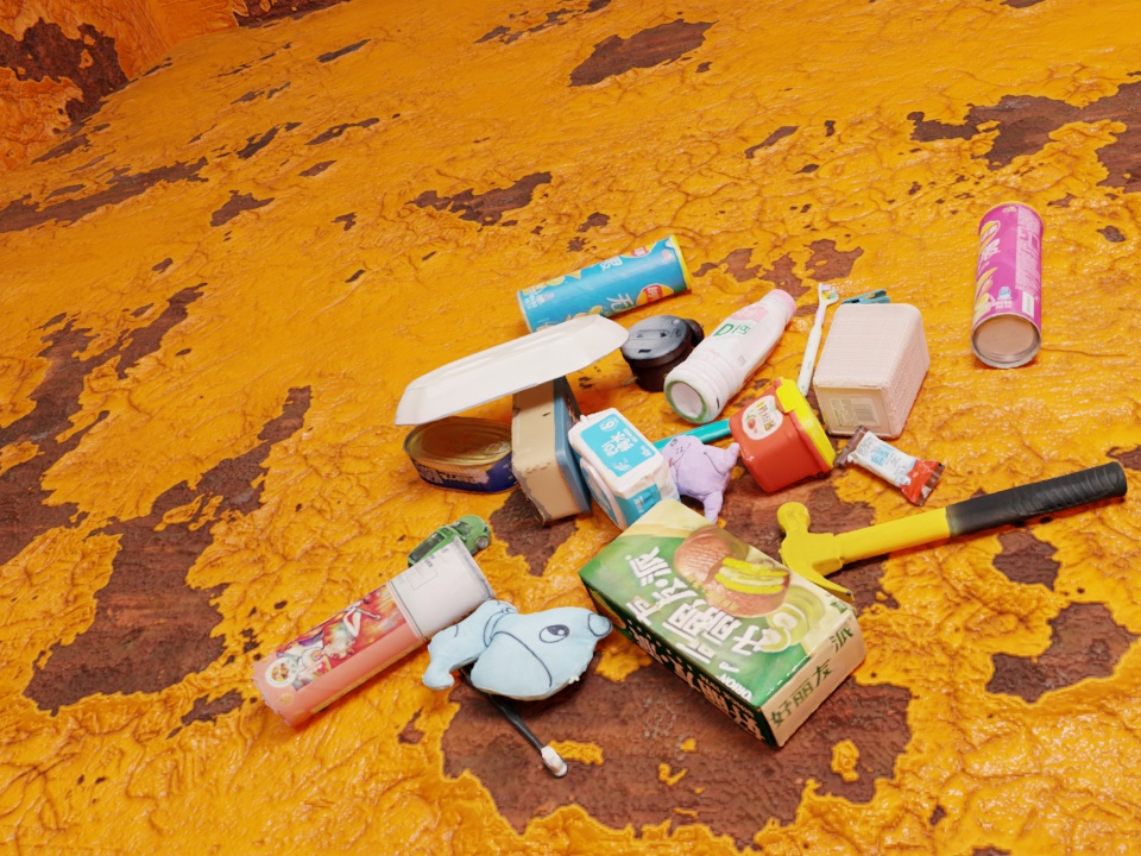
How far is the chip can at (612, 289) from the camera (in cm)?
136.6
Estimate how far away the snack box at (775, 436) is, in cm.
106.0
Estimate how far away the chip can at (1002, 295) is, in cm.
115.5
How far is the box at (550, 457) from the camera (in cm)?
113.3
